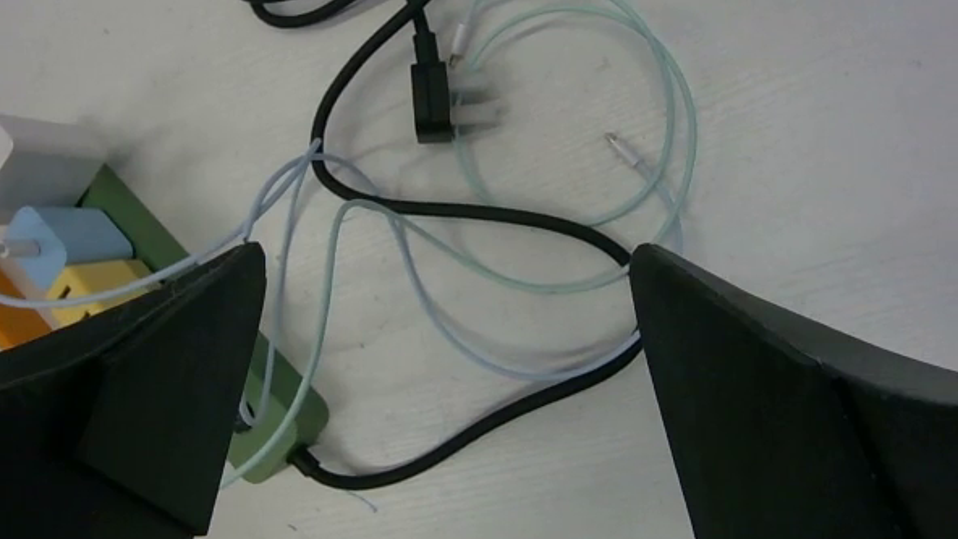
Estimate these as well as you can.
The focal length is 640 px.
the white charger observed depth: 12.1in
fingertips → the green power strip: 10.3in
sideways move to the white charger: Left: 8.3in
